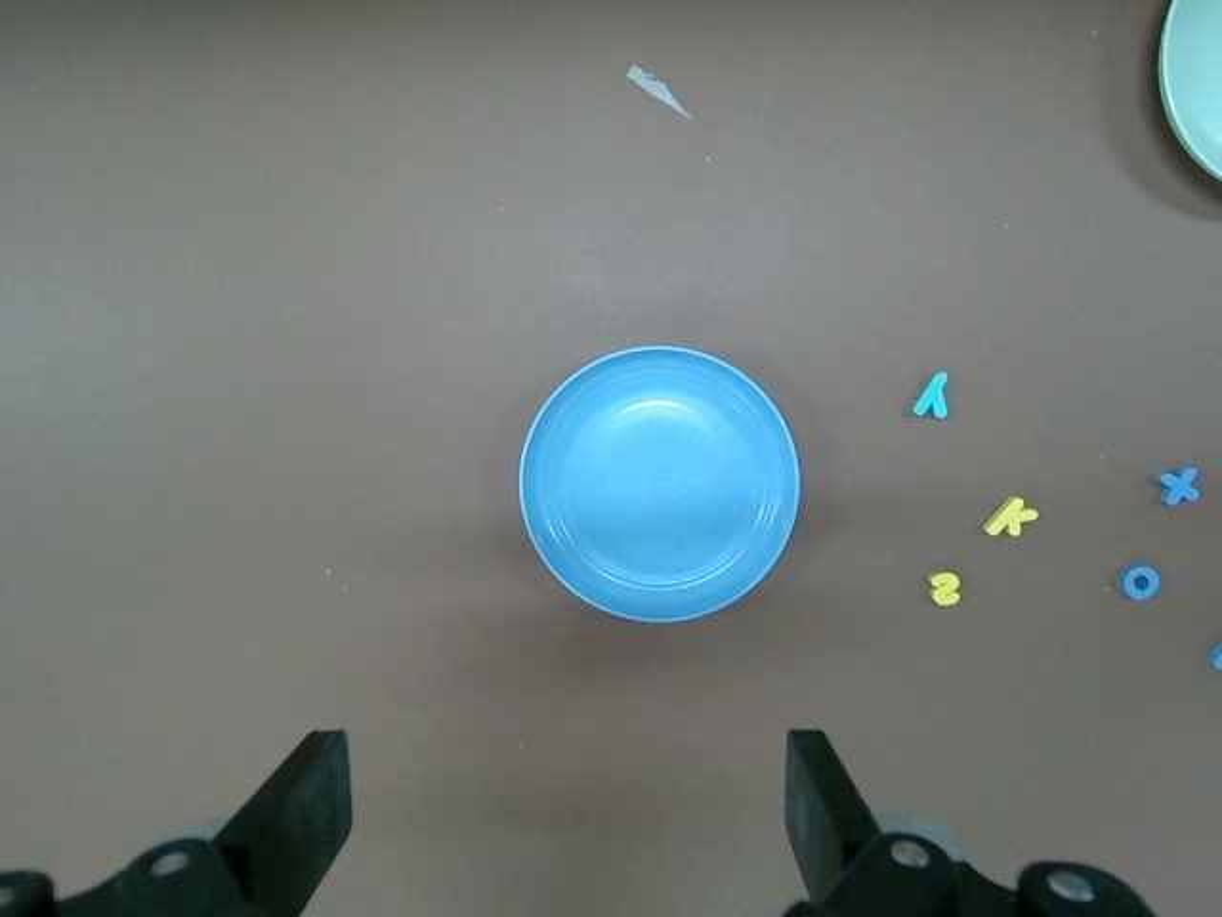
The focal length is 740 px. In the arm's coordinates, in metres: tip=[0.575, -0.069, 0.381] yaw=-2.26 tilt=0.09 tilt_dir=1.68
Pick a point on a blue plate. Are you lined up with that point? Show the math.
Blue plate: at (659, 459)
Going straight down, the gripper lands at: (636, 470)
Offset right in the image ≈ 0.016 m
Offset up in the image ≈ 0.008 m
Image right, in the arm's axes = (cos(yaw), sin(yaw)) = (cos(-2.26), sin(-2.26)) = (-0.636, -0.772)
Image up, in the arm's axes = (-sin(yaw), cos(yaw)) = (0.772, -0.636)
Move = offset right · image right + offset up · image up = 0.016 · (-0.636, -0.772) + 0.008 · (0.772, -0.636) = (-0.004, -0.017) m
Target = tip + move = (0.575, -0.069) + (-0.004, -0.017) = (0.571, -0.086) m
Length of the move = √((-0.004)² + (-0.017)²) = 0.017 m
Lined up (within 0.02 m)? 0.017 < 0.02, so yes
